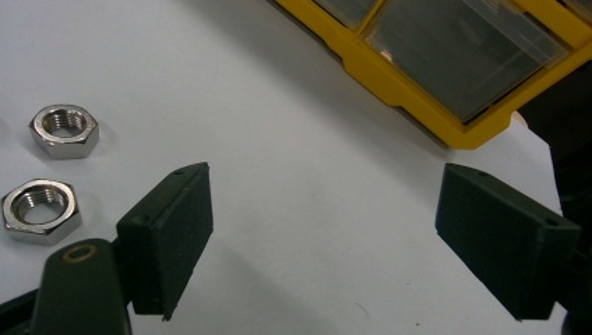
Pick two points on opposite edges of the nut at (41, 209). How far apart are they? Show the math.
Actual size: about 2.3 cm
Endpoints: (41, 179), (41, 243)
Apparent size = 243 - 179 = 64 px
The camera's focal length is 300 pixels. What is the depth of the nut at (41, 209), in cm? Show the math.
Depth = focal length * actual size / apparent size = 300 * 2.3 / 64 = 10.8 cm
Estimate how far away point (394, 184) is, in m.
0.215
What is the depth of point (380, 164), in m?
0.220
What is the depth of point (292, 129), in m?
0.200
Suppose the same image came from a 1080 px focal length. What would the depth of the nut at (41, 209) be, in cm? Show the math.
Depth = focal length * actual size / apparent size = 1080 * 2.3 / 64 = 38.8 cm
